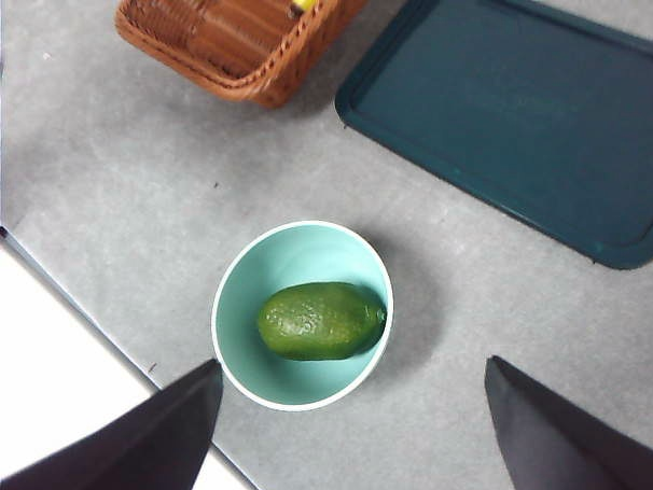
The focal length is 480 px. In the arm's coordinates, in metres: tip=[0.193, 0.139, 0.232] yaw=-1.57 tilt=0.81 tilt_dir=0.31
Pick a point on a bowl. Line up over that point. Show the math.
Bowl: pixel (242, 292)
Going straight down, the gripper lands at: (452, 426)
Error right in the picture ≈ -0.130 m
Error up in the picture ≈ 0.085 m
Picture right, in the arm's axes = (cos(yaw), sin(yaw)) = (cos(-1.57), sin(-1.57)) = (0.001, -1.000)
Picture up, in the arm's axes = (-sin(yaw), cos(yaw)) = (1.000, 0.001)
Move = error right × picture right + error up × picture up = -0.130 × (0.001, -1.000) + 0.085 × (1.000, 0.001) = (0.085, 0.130) m
Goal = tip + move = (0.193, 0.139) + (0.085, 0.130) = (0.278, 0.269) m
Distance to move = √(0.085² + 0.130²) = 0.155 m
Lined up before moving (within 0.02 m)? 0.155 ≥ 0.02, so no
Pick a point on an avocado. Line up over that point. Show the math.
Avocado: pixel (321, 319)
Going straight down, the gripper lands at: (452, 426)
Error right in the picture ≈ -0.070 m
Error up in the picture ≈ 0.060 m
Picture right, in the arm's axes = (cos(yaw), sin(yaw)) = (cos(-1.57), sin(-1.57)) = (0.001, -1.000)
Picture up, in the arm's axes = (-sin(yaw), cos(yaw)) = (1.000, 0.001)
Move = error right × picture right + error up × picture up = -0.070 × (0.001, -1.000) + 0.060 × (1.000, 0.001) = (0.060, 0.070) m
Goal = tip + move = (0.193, 0.139) + (0.060, 0.070) = (0.253, 0.209) m
Distance to move = √(0.060² + 0.070²) = 0.092 m
Lined up before moving (within 0.02 m)? 0.092 ≥ 0.02, so no
